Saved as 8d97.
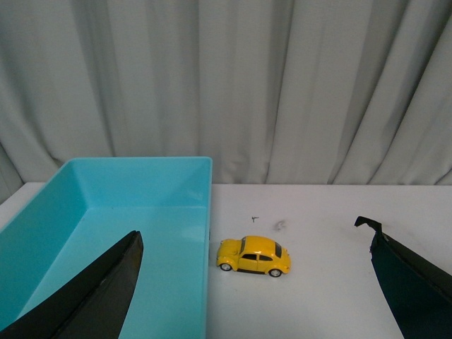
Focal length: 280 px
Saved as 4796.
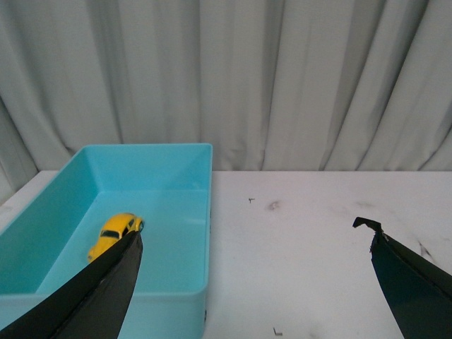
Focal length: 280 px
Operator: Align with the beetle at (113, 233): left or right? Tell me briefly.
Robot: The beetle at (113, 233)? left.
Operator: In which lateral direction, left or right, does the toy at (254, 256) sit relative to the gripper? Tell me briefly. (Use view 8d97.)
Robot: Hmm, right.
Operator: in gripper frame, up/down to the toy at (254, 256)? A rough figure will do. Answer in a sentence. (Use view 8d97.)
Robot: Go 224 millimetres down.
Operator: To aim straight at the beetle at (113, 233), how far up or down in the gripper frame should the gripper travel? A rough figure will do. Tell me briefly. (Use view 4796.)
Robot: 196 millimetres down in the tool frame.
